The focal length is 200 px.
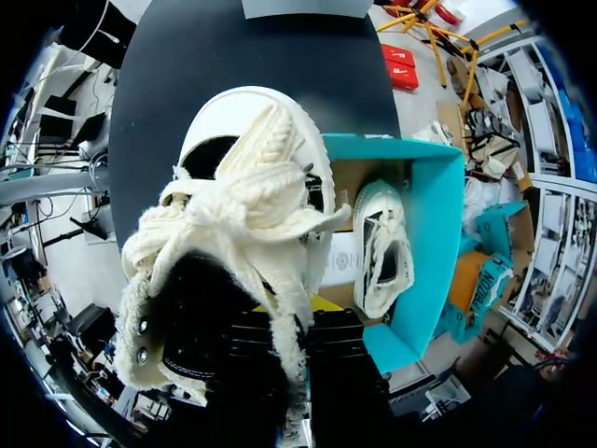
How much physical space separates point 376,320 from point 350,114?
1.524 ft

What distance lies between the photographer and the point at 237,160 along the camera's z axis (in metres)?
0.074

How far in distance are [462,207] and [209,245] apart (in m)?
0.310

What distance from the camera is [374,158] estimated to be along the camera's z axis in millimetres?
332

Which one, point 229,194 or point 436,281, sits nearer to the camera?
point 229,194

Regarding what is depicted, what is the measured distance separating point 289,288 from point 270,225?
0.025 metres

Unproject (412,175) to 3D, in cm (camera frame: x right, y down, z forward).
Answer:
(21.3, -8.8, 32.3)

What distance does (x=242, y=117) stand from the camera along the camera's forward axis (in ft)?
0.304

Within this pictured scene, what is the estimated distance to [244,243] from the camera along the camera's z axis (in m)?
0.064

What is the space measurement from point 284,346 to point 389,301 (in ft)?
1.167

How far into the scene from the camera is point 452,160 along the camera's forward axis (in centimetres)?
22.0

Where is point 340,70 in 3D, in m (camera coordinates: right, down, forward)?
(0.081, -0.306, 0.307)

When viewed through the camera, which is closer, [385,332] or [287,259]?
[287,259]

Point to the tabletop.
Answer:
[233,46]

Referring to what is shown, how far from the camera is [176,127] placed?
302 millimetres

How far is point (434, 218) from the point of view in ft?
0.907

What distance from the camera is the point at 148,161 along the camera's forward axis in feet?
1.011

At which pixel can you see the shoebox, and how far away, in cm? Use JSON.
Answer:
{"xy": [437, 244], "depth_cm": 26.9}

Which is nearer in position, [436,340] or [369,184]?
[369,184]

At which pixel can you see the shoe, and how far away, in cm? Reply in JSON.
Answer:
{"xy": [253, 244], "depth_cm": 6.5}
